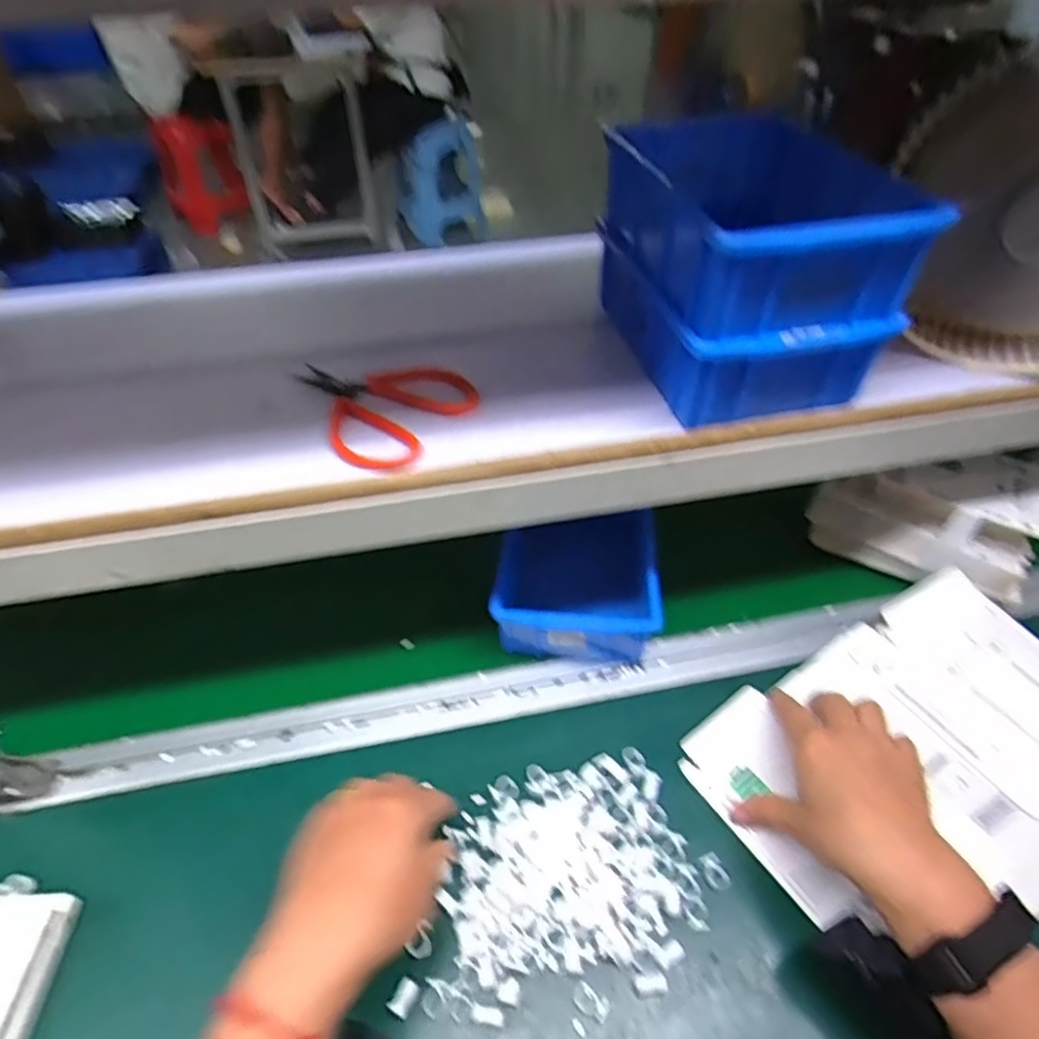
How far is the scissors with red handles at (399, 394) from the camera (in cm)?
42.7
